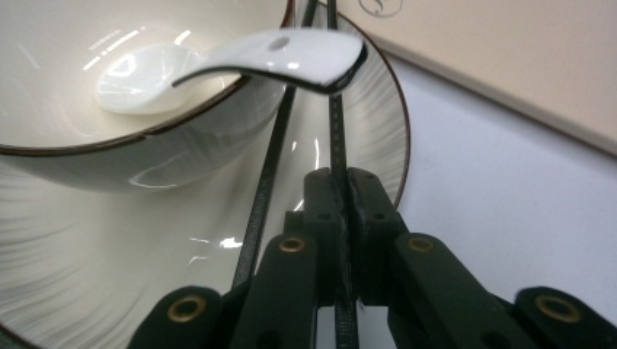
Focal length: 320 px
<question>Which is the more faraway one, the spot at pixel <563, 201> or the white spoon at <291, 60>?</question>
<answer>the spot at pixel <563, 201></answer>
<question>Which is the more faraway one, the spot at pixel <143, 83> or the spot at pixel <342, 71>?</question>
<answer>the spot at pixel <143, 83></answer>
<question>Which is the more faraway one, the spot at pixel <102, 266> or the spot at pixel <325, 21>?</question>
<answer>the spot at pixel <325, 21></answer>
